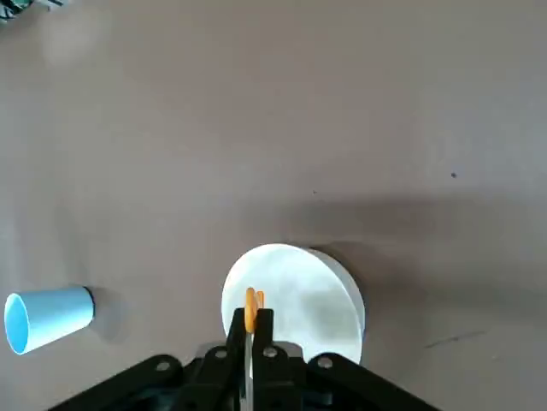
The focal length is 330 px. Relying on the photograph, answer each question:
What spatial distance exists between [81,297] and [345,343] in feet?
1.27

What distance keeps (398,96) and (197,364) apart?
0.21 meters

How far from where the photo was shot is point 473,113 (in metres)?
0.21

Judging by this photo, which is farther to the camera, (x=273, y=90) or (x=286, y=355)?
(x=273, y=90)

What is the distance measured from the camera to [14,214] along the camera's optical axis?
59.0cm

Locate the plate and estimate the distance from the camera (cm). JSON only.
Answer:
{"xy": [294, 300], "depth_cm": 25.9}

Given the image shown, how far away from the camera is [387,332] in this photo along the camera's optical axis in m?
0.25

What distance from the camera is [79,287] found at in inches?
19.06

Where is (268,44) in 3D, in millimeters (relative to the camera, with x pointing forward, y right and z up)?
(289, -5, 142)

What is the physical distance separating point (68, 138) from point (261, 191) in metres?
0.34

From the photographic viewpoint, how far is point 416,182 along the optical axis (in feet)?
0.76

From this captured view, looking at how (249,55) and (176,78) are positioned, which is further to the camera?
(176,78)

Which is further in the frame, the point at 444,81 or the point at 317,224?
the point at 317,224

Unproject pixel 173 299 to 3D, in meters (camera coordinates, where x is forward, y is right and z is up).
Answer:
(0.378, -0.116, -0.106)

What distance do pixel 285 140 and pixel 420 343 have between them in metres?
0.19

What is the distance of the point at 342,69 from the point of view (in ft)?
0.84

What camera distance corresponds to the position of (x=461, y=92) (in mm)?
215

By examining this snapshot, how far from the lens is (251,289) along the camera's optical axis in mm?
160
